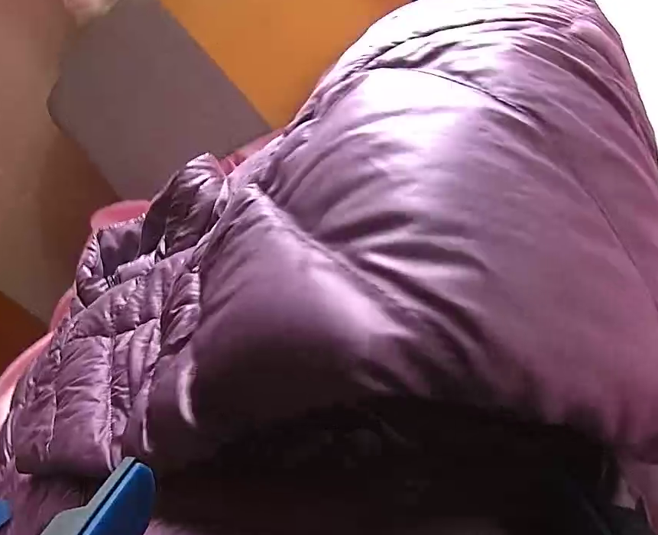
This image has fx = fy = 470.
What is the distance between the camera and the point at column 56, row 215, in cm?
about 126.1 cm
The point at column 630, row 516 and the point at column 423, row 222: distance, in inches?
about 3.0 in
